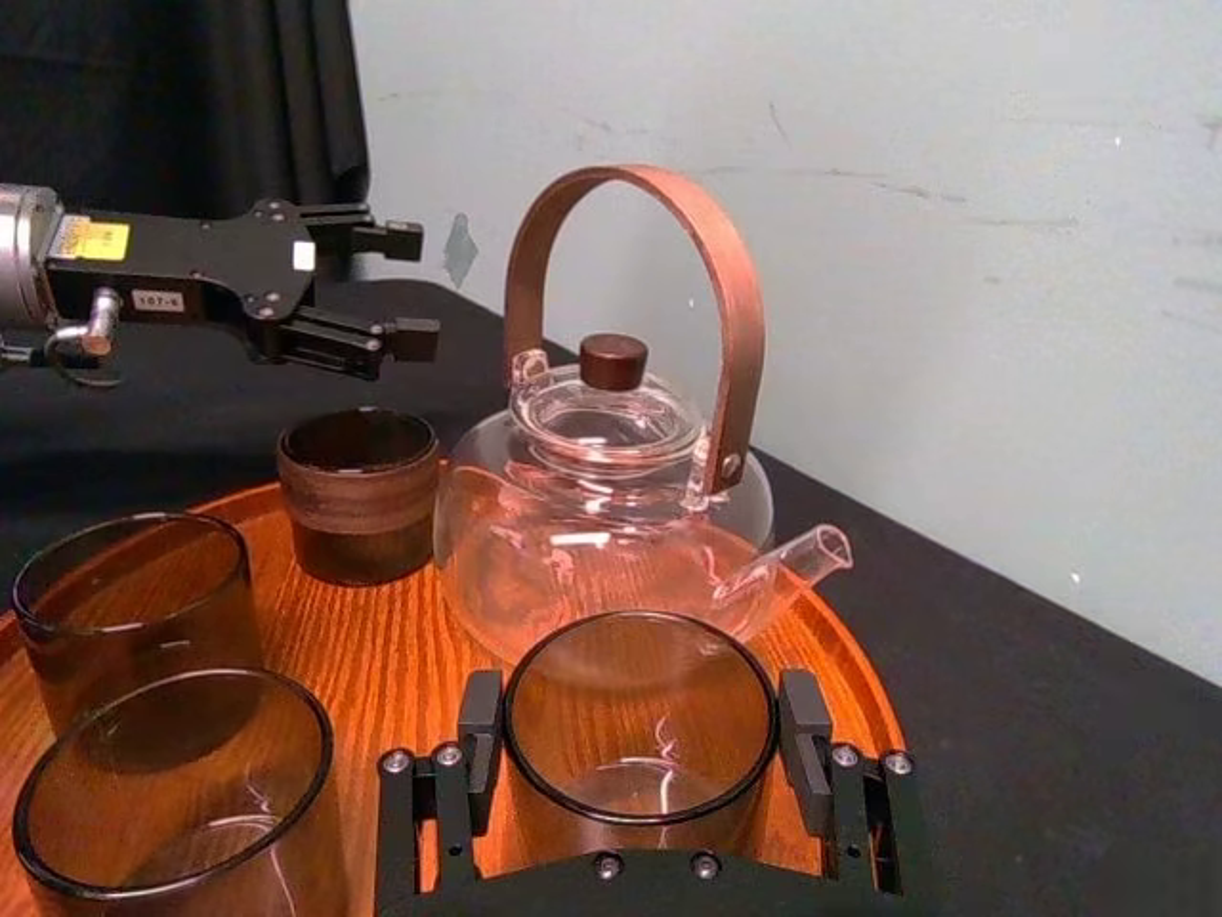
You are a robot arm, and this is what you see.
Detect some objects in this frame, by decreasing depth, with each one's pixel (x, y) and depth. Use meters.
- black curtain: [168, 107]; 0.901 m
- round wooden tray: [388, 665]; 0.297 m
- clear glass teapot: [598, 488]; 0.275 m

